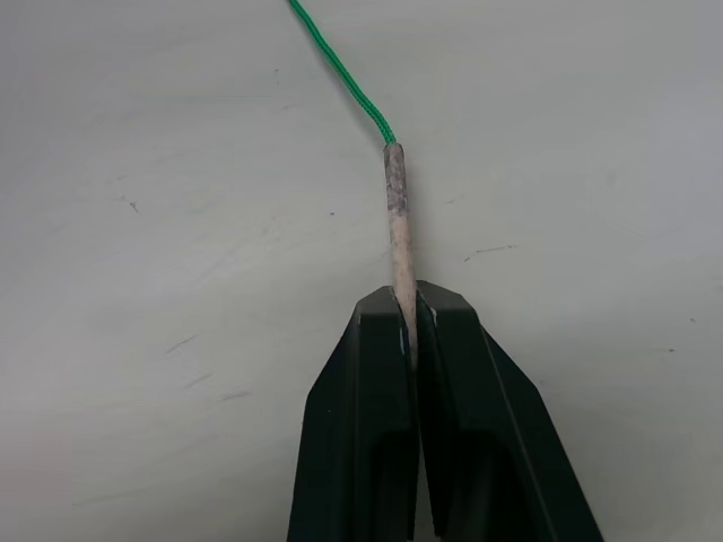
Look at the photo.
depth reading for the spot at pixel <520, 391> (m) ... 0.067
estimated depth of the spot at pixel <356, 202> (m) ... 0.114
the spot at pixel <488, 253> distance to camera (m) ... 0.110
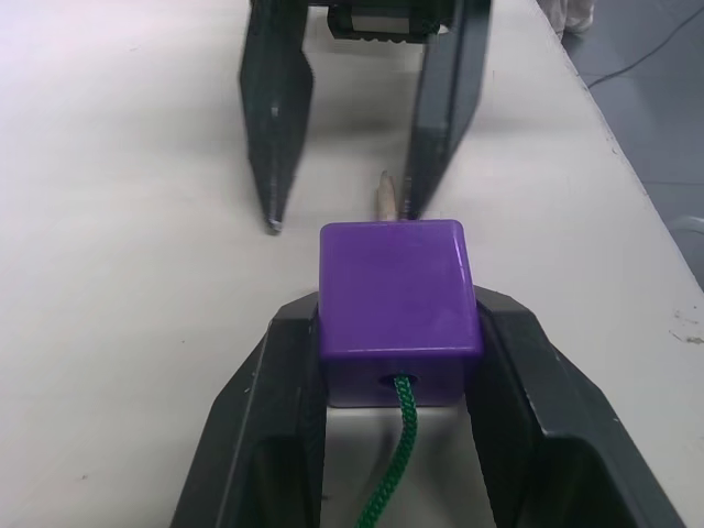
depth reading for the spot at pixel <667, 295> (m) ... 0.105
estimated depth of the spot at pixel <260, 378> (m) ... 0.064
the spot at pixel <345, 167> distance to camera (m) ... 0.129
